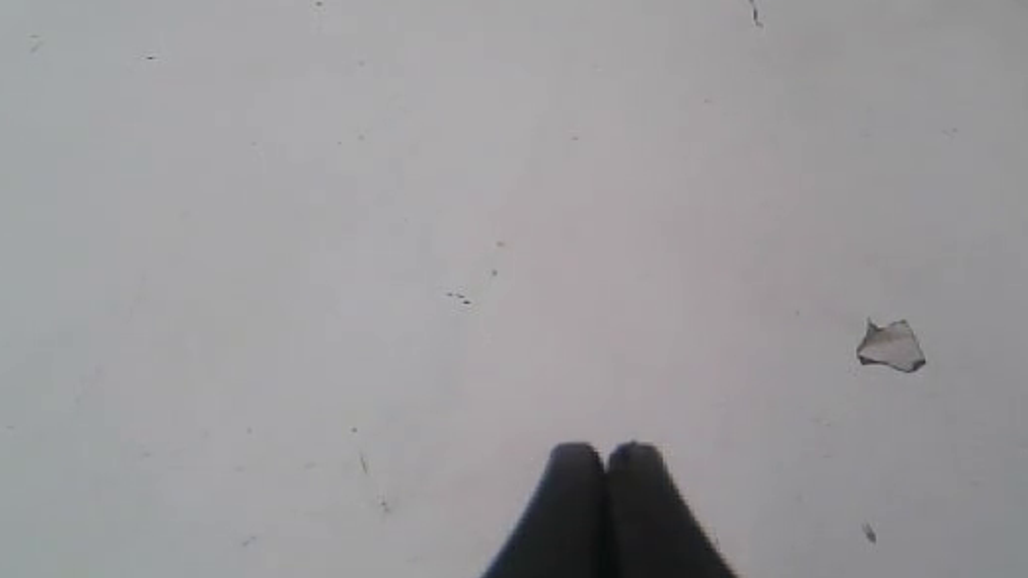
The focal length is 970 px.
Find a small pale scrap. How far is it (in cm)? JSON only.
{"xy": [890, 344], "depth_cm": 31.3}
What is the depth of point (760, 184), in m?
0.374
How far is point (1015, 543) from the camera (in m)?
0.260
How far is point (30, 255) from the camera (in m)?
0.342
